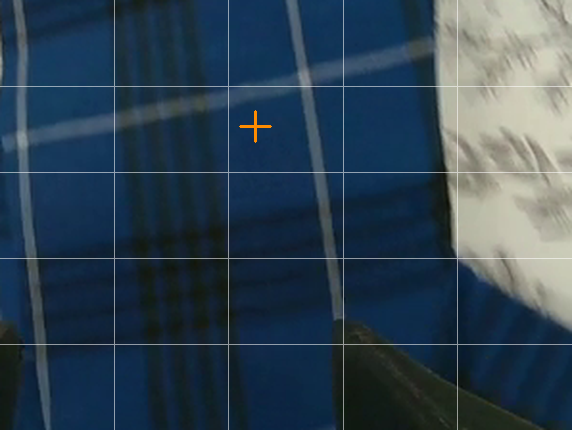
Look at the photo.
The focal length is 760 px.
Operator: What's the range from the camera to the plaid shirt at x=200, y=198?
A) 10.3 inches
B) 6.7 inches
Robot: A)
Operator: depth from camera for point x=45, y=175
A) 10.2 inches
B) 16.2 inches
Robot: A)
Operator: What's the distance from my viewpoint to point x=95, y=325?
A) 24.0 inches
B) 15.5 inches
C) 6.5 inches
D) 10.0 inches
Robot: D)
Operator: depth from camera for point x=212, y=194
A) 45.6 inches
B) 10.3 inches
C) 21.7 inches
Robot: B)
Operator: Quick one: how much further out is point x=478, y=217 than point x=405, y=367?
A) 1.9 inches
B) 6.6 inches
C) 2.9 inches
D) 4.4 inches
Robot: B)
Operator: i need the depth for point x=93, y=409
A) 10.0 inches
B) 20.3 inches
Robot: A)
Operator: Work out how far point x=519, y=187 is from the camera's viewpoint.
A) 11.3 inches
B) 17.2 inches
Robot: A)
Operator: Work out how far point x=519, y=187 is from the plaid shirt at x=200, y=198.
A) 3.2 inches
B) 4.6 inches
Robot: B)
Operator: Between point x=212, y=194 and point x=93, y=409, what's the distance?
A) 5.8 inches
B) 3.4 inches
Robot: B)
